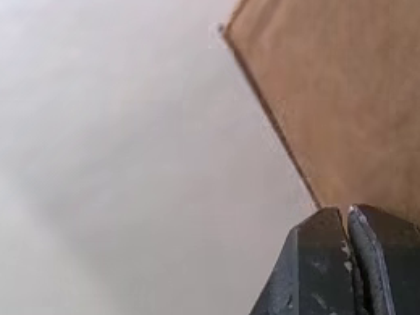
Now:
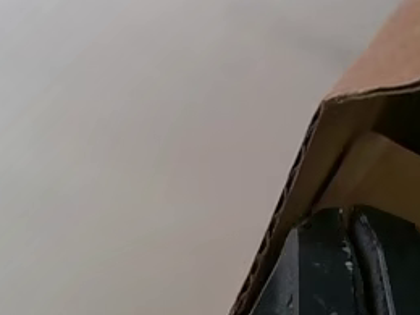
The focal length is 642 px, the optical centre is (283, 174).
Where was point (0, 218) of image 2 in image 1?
out of view
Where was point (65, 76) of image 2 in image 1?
out of view
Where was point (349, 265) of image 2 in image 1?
on the gripper
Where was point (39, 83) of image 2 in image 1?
out of view
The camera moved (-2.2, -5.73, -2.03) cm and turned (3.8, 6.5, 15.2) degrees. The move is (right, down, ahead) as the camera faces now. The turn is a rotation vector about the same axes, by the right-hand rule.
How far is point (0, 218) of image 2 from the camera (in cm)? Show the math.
Match in image 1: out of view, so can't triangulate
Depth by eye: about 17.5 cm
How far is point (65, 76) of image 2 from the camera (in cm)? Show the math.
Match in image 1: out of view, so can't triangulate
Depth by eye: about 20.8 cm
